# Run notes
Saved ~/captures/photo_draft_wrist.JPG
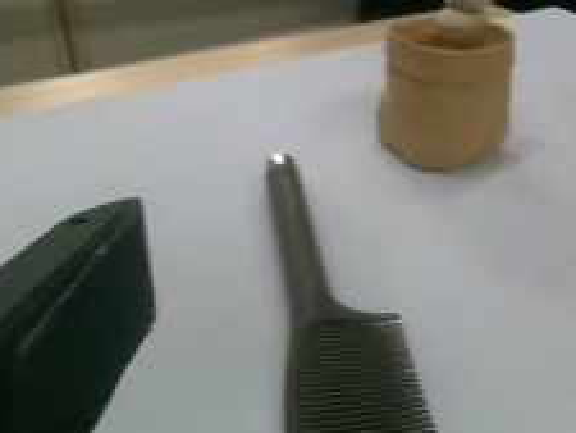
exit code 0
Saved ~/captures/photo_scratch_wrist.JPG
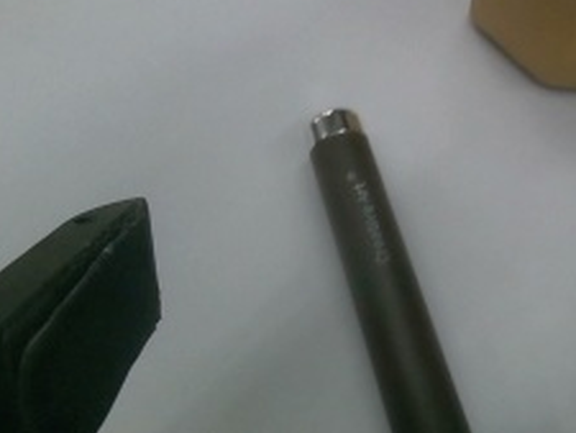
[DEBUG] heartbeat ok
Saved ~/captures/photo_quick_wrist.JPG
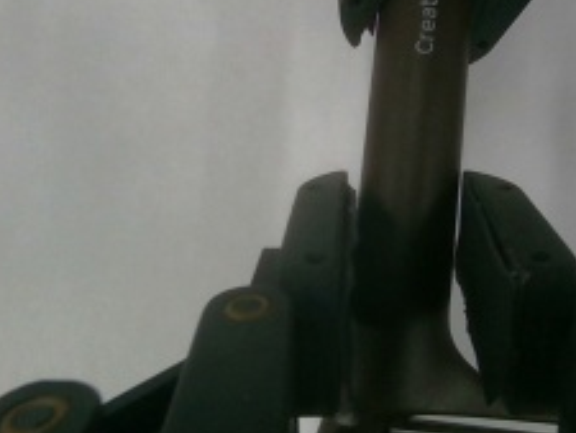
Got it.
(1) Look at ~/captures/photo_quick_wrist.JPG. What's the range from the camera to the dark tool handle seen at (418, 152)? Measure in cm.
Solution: It's 8.4 cm away.
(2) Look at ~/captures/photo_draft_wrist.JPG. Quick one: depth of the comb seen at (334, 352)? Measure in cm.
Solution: The comb seen at (334, 352) sits about 21.5 cm away.
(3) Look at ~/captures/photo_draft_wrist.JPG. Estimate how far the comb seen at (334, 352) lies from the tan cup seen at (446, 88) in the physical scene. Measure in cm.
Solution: 16.3 cm or so.
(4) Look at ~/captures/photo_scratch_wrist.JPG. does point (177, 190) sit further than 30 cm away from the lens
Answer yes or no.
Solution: no
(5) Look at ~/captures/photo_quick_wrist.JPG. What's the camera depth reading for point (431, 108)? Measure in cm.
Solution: I'd estimate 8.3 cm.
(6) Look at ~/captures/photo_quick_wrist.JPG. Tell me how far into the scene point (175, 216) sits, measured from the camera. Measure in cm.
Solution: It's 16.9 cm away.
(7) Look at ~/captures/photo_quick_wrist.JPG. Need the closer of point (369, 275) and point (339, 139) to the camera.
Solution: Should be point (369, 275).
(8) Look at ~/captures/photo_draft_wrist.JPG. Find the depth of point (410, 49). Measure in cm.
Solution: I'd say 29.5 cm.
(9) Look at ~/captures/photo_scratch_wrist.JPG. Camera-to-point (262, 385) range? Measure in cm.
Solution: Roughly 15.2 cm from the viewpoint.
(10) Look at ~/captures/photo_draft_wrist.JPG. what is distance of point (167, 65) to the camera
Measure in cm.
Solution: Close to 51.5 cm.
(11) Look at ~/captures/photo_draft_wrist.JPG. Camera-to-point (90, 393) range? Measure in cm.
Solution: Somewhere near 7.8 cm.
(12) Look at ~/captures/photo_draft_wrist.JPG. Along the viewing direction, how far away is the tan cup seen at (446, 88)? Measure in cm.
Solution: Roughly 29.6 cm from the viewpoint.
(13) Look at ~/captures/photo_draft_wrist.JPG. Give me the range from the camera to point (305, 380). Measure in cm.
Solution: 20.5 cm from the camera.
